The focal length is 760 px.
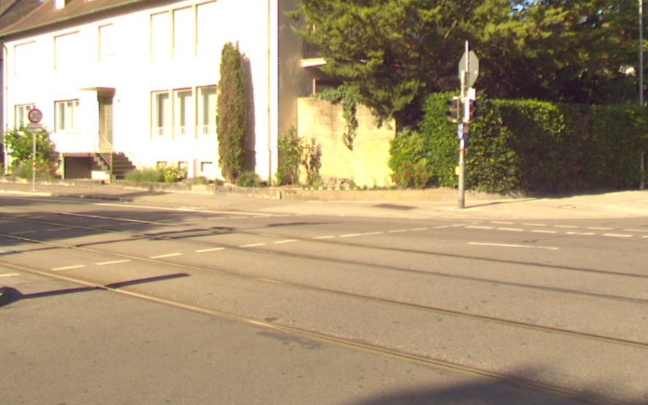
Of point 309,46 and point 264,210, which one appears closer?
point 264,210

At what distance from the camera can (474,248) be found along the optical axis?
11.7m

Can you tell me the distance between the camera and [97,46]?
3395 centimetres

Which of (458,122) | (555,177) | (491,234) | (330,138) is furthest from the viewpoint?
(330,138)

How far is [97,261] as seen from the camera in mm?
10484

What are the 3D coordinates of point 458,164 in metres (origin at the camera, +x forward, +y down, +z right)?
(21.74, -1.09, 3.88)

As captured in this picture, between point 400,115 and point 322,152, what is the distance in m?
3.58

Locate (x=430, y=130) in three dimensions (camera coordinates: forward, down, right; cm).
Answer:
(2199, -204, 312)

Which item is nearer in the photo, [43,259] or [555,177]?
[43,259]

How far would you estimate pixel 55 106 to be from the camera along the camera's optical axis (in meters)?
37.2

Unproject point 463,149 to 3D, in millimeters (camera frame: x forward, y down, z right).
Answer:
(21605, -1483, 3984)

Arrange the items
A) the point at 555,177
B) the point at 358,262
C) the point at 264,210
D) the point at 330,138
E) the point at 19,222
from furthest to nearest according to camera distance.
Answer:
the point at 330,138 → the point at 555,177 → the point at 264,210 → the point at 19,222 → the point at 358,262

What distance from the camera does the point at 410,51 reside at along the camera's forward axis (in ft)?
68.7

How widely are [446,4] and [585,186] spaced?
7.69m

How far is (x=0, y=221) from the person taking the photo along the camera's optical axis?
54.9 feet

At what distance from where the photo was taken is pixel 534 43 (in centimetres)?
2298

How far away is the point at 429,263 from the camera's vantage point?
1006 centimetres

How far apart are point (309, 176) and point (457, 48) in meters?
7.54

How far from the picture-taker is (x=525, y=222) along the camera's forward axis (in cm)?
1807

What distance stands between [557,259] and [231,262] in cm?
438

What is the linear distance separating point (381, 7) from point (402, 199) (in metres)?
5.25

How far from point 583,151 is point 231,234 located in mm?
15088

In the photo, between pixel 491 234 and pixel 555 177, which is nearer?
pixel 491 234
